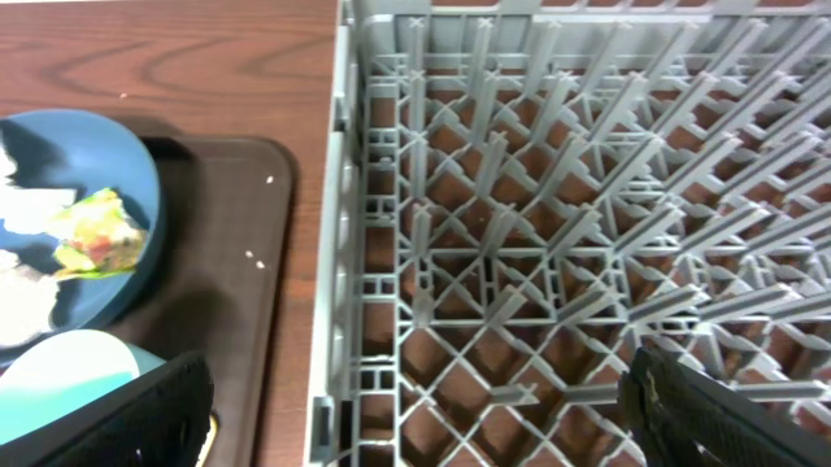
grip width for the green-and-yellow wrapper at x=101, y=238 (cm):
6.3
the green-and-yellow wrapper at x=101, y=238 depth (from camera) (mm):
320
